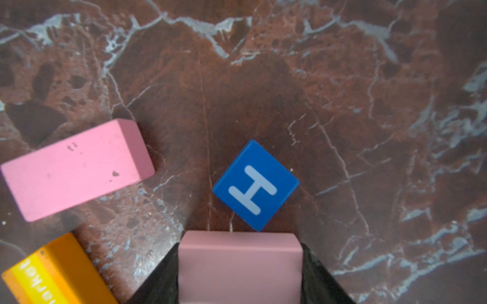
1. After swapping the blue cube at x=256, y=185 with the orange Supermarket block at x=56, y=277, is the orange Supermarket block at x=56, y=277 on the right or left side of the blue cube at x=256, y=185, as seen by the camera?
Right
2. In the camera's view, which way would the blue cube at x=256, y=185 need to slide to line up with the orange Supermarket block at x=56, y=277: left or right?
Left
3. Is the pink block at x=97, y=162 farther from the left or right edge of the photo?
Right
